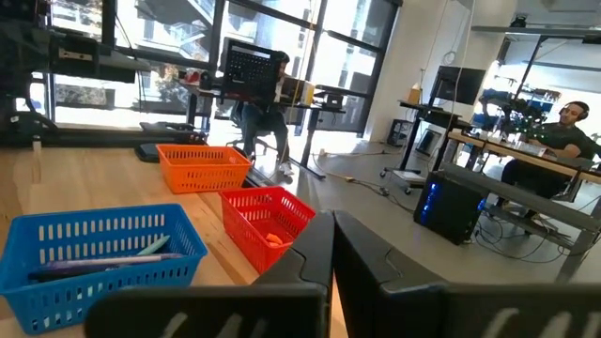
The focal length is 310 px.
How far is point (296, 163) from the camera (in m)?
3.768
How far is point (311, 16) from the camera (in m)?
4.200
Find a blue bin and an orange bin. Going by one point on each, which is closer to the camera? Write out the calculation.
Blue bin: at (103, 233), depth ~ 33.1 cm
Orange bin: at (201, 168), depth ~ 52.7 cm
Comparison: 33.1 < 52.7
Closer: blue bin
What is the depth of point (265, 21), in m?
4.009
